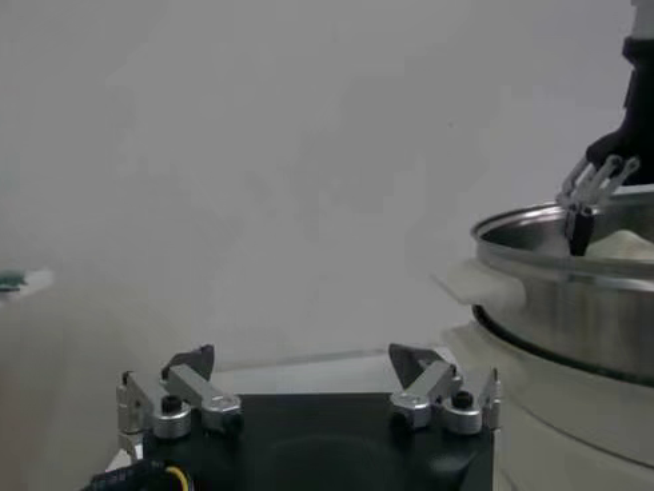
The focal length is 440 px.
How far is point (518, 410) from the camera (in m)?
0.32
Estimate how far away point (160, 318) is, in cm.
69.2
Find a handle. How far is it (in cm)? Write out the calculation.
Position in the image: (477, 286)
Opposite edges: (446, 271), (522, 307)
Apparent size = √((522 − 446)² + (307 − 271)²) = 84 px
Real size ≈ 6.5 cm
Depth = focal length × real size / apparent size = 440 × 6.5 / 84 = 34.0 cm
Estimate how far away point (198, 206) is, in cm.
65.1
